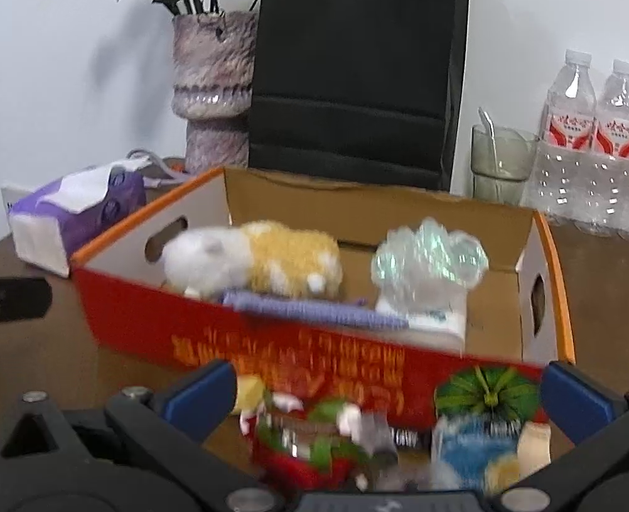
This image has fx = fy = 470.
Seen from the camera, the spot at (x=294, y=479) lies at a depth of 0.21 m.
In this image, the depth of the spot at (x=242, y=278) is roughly 0.34 m.
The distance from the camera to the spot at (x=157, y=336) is 0.30 m.
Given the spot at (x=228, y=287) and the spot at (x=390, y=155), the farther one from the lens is the spot at (x=390, y=155).
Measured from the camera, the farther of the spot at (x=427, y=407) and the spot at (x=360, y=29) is the spot at (x=360, y=29).
